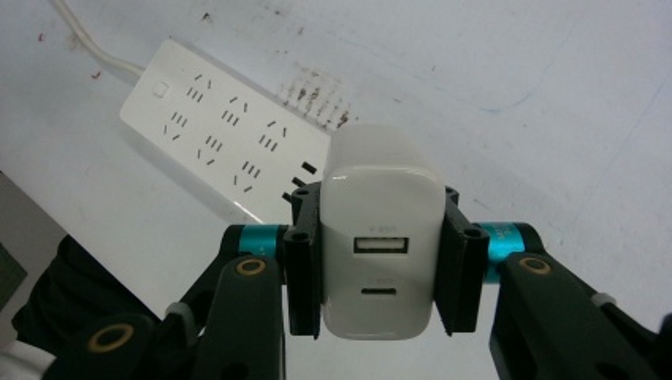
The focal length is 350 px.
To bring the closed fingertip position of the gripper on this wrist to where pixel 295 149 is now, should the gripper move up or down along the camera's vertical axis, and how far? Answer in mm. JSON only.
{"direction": "up", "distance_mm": 37}

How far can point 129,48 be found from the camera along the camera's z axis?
1.155 ft

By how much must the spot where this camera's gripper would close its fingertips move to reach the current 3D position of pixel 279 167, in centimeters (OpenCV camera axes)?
(-5.2, -2.4, 15.6)

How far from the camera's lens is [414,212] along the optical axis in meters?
0.085

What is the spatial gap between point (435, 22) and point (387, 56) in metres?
0.047

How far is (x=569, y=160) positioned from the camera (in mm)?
249

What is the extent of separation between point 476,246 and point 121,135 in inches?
14.39

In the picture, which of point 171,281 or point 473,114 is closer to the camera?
point 473,114

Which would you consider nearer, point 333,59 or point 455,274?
point 455,274

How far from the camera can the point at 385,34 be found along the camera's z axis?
0.960 feet

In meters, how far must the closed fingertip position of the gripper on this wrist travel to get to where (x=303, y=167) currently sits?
0.157

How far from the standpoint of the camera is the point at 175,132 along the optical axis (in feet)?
0.964

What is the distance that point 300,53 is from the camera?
30.8 cm

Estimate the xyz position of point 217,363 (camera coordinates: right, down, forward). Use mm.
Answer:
(-16, 24, 48)

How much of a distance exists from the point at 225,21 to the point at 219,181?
164 mm

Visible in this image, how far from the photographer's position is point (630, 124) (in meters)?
0.243

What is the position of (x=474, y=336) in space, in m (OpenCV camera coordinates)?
(0.101, 0.107, 0.250)

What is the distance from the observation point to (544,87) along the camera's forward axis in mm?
259

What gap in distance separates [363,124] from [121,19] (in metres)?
0.287

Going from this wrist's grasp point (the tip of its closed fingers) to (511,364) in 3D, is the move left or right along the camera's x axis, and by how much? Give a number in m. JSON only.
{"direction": "right", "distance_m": 0.026}

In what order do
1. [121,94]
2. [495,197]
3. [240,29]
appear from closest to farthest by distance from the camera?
[495,197]
[240,29]
[121,94]

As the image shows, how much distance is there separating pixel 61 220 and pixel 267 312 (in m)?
0.392

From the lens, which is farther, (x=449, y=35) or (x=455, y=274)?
(x=449, y=35)

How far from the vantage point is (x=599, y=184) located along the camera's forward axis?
0.797ft

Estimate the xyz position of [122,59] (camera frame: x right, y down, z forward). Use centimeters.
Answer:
(-21.9, -13.4, 35.2)

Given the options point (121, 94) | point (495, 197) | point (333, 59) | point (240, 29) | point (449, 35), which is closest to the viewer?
point (495, 197)

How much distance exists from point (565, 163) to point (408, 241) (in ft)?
0.730
